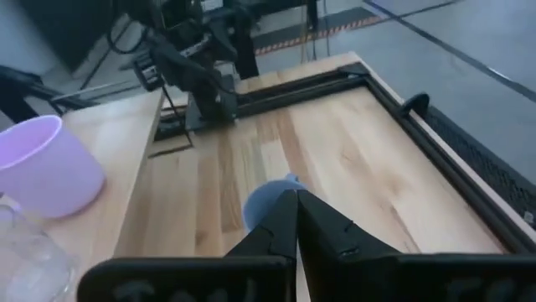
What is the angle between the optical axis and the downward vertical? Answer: About 47°.
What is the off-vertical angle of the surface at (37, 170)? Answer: About 4°.
